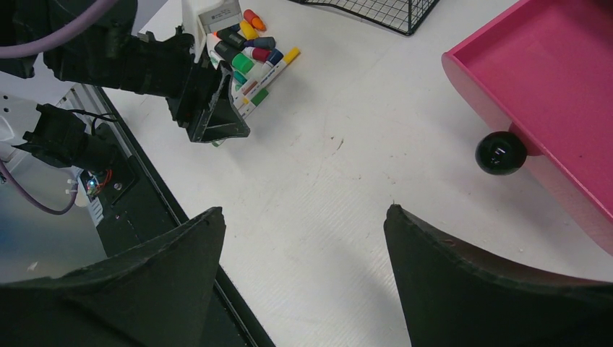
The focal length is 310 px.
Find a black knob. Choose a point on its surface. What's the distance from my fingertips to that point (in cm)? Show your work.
Where the fingertips would meet: pixel (304, 213), depth: about 14.9 cm
Black knob: pixel (501, 153), depth: about 20.2 cm
Ahead = object depth - fingertip depth = 20.2 - 14.9 = 5.3 cm
Right of the fingertips: about 12.8 cm
Down from the fingertips: about -3.3 cm
Total distance = sqrt(ahead^2 + right^2 + down^2) = sqrt(5.3^2 + 12.8^2 + (-3.3)^2) = 14.2 cm
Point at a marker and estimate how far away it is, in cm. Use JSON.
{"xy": [251, 17], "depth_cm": 55.4}
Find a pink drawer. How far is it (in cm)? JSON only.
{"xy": [528, 70], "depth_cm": 23.5}
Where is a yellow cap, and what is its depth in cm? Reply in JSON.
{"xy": [294, 50], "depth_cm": 49.7}
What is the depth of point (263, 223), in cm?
42.3
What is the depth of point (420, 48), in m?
0.425
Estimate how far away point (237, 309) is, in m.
0.397
